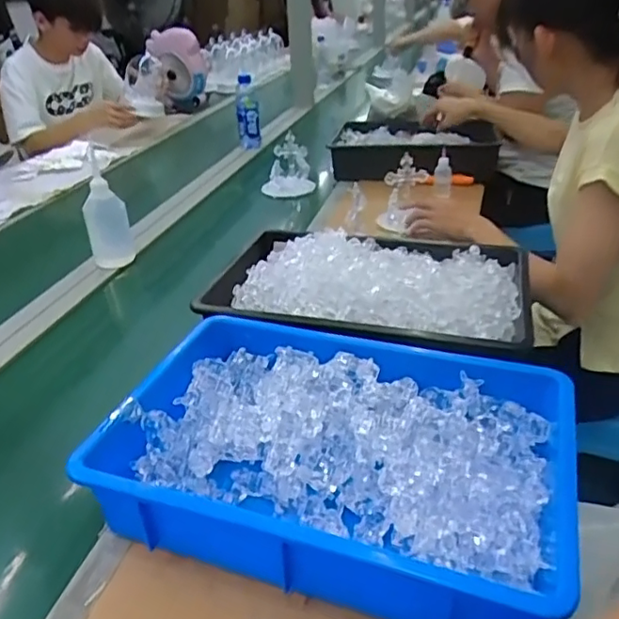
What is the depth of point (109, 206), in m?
1.056
